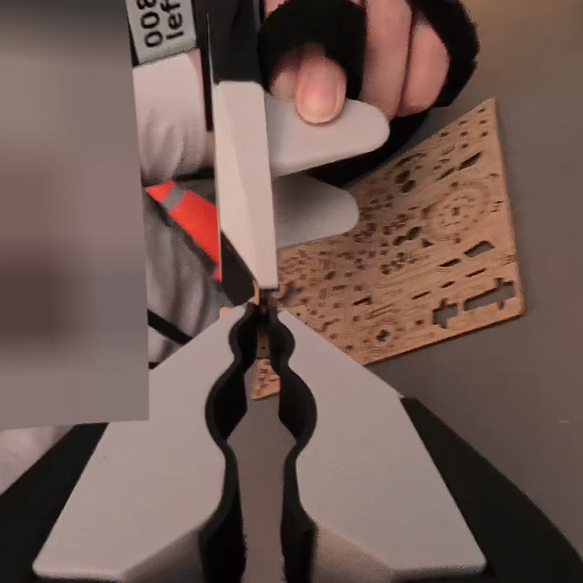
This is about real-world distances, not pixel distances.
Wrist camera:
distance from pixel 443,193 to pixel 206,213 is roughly 184.8 centimeters
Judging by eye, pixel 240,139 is 14.7 centimeters from the camera.
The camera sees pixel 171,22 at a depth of 23.1 centimeters.
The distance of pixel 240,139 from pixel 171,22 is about 12.2 centimeters.
